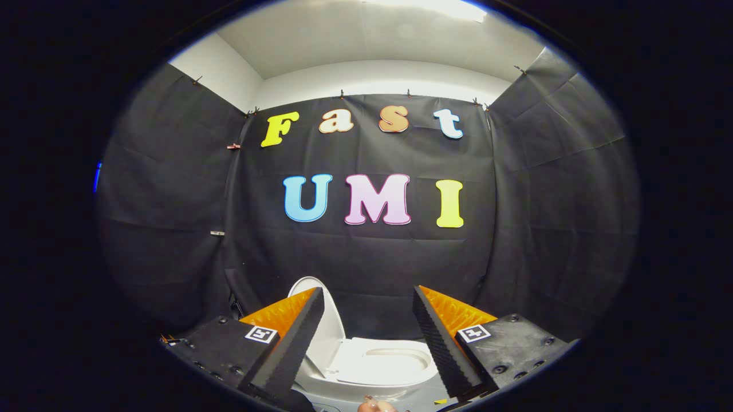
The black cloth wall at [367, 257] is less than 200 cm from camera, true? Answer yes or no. yes
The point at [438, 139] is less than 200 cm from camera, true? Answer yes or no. yes
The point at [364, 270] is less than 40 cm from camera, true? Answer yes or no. no
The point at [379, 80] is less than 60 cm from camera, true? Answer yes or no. no
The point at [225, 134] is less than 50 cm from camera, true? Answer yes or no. no
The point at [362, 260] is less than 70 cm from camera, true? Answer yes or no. no
